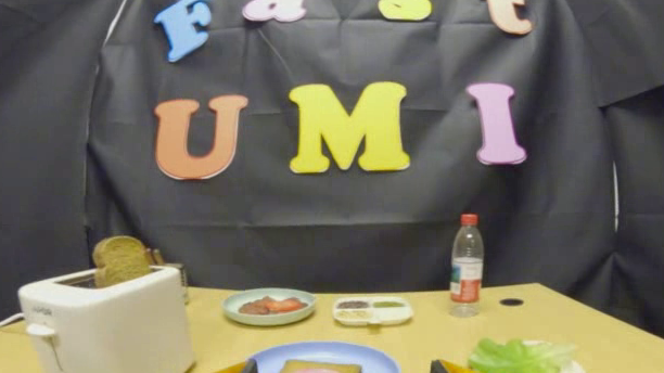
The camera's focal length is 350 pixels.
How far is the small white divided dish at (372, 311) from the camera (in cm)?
71.7
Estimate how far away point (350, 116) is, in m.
1.028
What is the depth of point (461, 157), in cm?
101.2
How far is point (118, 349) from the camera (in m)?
0.252
